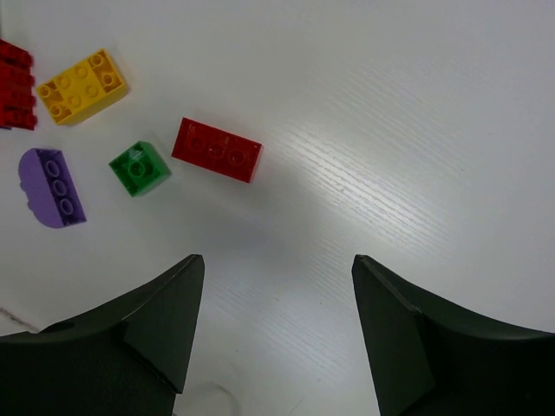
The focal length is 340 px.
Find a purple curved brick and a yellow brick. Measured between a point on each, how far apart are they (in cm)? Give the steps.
Purple curved brick: pixel (47, 184), depth ≈ 25.7 cm
Yellow brick: pixel (93, 84), depth ≈ 25.7 cm
Difference in the image plane ≈ 8.4 cm
Depth difference = 25.7 − 25.7 = 0.0 cm
Distance = √(difference in the image plane² + depth difference²) = √(8.4² + 0.0²) = 8.4 cm
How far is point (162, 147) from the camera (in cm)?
28.1
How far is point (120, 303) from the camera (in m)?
0.091
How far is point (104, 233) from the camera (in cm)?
29.1
